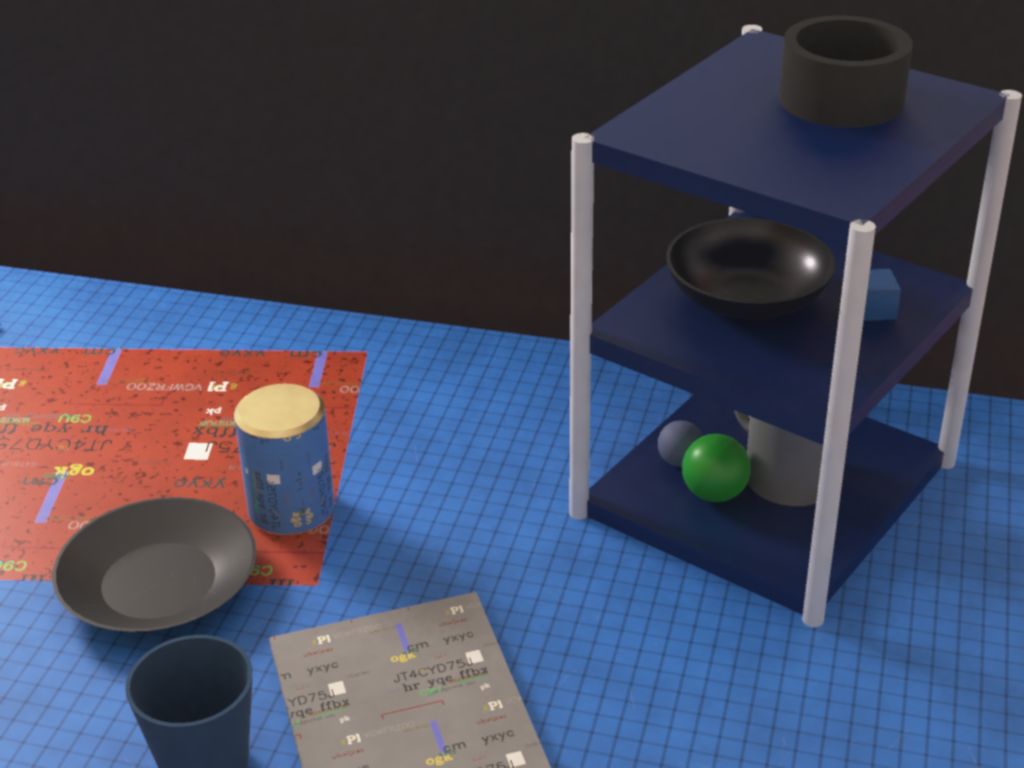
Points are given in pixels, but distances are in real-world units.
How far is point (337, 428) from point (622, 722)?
1.432 feet

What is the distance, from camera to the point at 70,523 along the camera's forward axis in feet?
4.463

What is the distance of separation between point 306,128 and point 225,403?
31.8cm

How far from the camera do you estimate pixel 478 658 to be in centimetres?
120.5

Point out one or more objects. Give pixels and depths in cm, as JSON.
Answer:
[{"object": "ball", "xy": [716, 468], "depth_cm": 130.7}]

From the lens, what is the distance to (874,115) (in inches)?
45.78

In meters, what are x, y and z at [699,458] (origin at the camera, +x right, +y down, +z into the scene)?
(0.154, 0.061, 1.314)

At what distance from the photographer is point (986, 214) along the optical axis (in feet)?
4.127

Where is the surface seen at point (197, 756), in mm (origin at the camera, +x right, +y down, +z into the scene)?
(-212, 251, 1076)

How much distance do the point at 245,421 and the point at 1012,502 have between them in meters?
0.651

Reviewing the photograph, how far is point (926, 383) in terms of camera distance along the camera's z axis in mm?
1620

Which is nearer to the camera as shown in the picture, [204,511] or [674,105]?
[674,105]

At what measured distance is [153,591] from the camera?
1.283m

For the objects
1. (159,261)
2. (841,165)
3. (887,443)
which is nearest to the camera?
(841,165)

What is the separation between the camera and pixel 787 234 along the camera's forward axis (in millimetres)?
1315

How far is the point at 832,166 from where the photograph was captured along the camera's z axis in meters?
1.116

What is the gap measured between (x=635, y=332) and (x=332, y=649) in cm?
33.9

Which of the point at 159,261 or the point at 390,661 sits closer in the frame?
the point at 390,661
